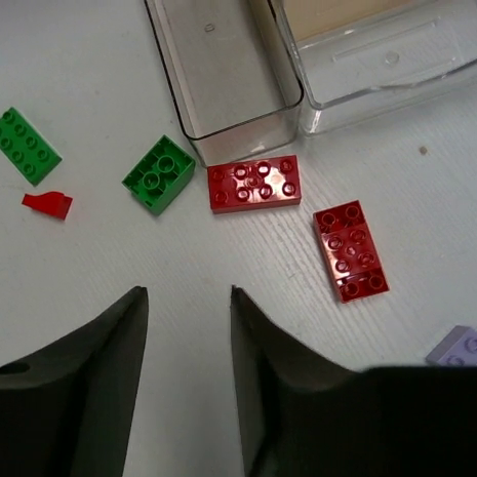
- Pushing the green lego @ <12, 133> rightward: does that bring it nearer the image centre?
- yes
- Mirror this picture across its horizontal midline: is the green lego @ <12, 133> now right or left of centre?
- left
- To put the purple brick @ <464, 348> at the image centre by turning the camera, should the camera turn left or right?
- right
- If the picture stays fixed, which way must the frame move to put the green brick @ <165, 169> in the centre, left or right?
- left
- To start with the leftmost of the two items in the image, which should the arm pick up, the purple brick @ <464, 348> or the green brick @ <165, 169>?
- the green brick
